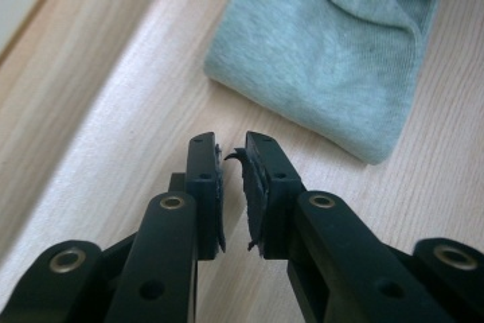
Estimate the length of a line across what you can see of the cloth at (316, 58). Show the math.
Real span ~ 8.5 cm
Edges: (215, 33), (414, 84)
Span in the image = sqrt((414 - 215)**2 + (84 - 33)**2) = 205 px
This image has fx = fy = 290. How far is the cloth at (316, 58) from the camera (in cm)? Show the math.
Distance = focal length * real span / span in the image = 290 * 8.5 / 205 = 12.0 cm
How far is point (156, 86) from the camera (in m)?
0.124
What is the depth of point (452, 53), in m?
0.134
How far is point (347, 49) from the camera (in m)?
0.124
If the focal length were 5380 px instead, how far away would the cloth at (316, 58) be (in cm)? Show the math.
Distance = focal length * real span / span in the image = 5380 * 8.5 / 205 = 223.1 cm
